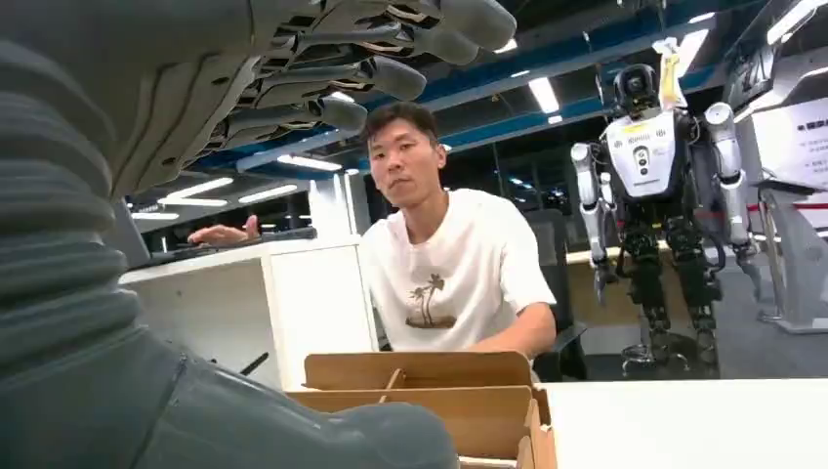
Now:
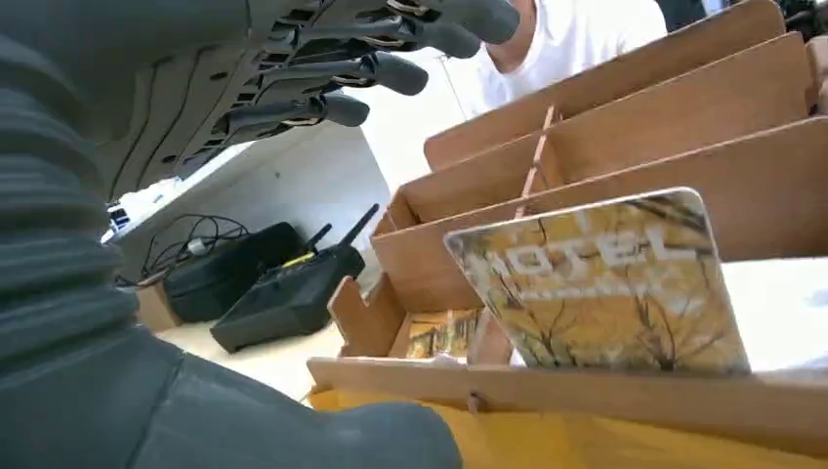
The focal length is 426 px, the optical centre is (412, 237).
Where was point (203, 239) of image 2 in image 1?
hidden
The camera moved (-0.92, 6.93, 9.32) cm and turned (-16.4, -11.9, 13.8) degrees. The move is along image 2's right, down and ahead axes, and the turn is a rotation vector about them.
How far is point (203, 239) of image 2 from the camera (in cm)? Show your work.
Same point in image 1: hidden, so can't triangulate
Depth by eye ≈ 97.8 cm
